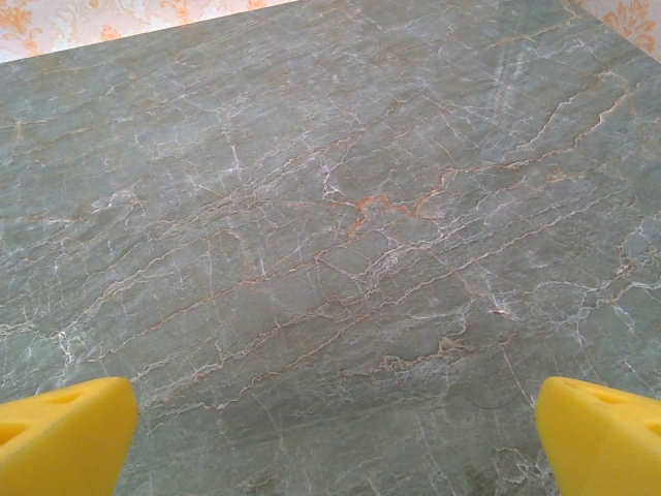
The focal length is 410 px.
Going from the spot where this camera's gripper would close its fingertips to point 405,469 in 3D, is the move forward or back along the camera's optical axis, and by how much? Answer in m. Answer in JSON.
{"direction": "forward", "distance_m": 0.041}

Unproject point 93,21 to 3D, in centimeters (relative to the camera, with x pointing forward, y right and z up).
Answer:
(36.8, -22.2, 20.6)

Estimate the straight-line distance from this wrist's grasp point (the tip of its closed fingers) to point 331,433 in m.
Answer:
0.059

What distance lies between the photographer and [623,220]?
0.184 metres

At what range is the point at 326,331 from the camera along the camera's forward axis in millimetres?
167

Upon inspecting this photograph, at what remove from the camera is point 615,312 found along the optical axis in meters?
0.158

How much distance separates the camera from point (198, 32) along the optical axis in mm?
349

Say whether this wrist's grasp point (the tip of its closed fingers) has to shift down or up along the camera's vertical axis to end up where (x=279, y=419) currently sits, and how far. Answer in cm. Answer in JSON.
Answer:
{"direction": "down", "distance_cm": 2.9}

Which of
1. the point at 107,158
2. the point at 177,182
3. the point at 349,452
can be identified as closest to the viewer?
the point at 349,452

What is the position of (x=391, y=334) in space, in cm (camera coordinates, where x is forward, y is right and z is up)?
(16.3, 2.3, -3.6)

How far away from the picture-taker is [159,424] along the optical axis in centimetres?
15.1

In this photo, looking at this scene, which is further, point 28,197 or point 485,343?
point 28,197

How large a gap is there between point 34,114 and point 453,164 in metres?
0.302

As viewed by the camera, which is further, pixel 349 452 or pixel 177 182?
pixel 177 182

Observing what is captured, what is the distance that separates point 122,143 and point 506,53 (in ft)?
0.873

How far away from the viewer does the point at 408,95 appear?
0.258 m

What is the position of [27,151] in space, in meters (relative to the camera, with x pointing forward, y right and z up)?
(0.269, -0.207, 0.063)

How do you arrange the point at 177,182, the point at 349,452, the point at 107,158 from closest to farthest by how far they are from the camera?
1. the point at 349,452
2. the point at 177,182
3. the point at 107,158

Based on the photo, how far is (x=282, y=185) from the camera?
0.221m

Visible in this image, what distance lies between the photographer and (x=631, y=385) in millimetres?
142

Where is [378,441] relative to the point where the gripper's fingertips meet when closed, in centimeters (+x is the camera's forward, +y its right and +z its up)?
(4.7, 1.5, -3.3)

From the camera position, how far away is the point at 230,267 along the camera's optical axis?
7.56 inches

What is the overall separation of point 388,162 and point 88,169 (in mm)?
185

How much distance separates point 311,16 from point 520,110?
0.203 meters

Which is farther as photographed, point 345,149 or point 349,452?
point 345,149

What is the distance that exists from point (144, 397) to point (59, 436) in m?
0.097

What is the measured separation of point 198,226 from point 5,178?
0.148m
